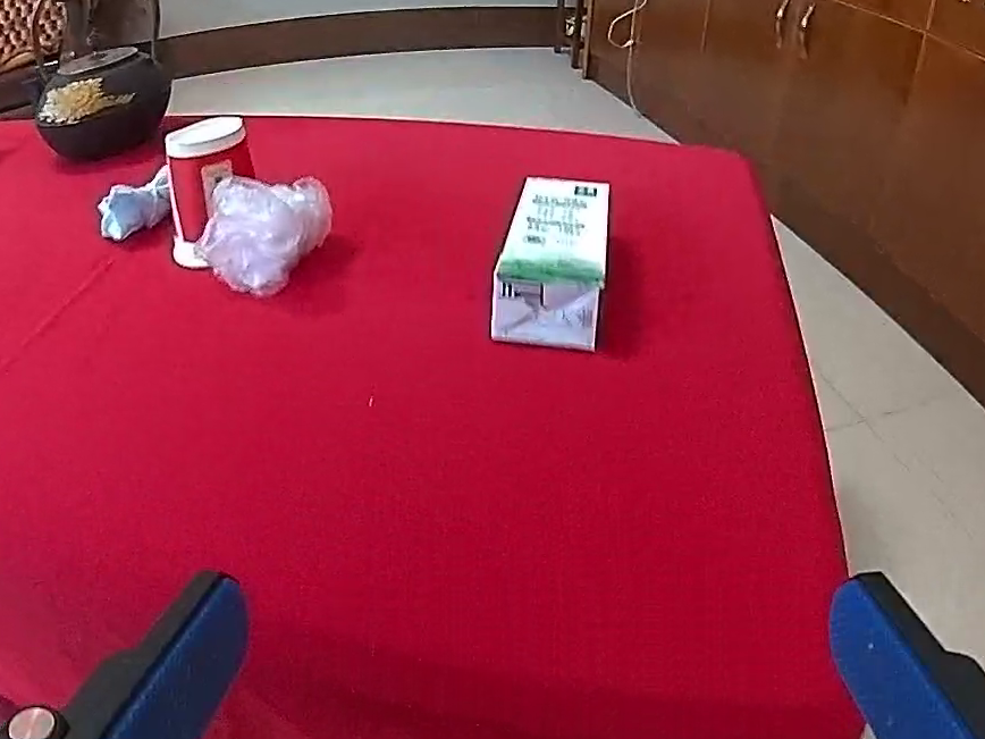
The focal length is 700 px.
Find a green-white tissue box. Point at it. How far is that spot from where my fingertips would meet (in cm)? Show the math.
Where the fingertips would meet: at (545, 569), depth ≈ 12.9 cm
Green-white tissue box: at (552, 262), depth ≈ 33.5 cm
Forward = object depth − fingertip depth = 33.5 − 12.9 = 20.6 cm
Right of the fingertips ≈ 0.5 cm
Down from the fingertips ≈ -9.2 cm
Total distance = √(forward² + right² + down²) = √(20.6² + 0.5² + (-9.2)²) = 22.6 cm
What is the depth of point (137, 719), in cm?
6.9
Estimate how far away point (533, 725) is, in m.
0.208
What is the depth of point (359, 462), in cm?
27.9
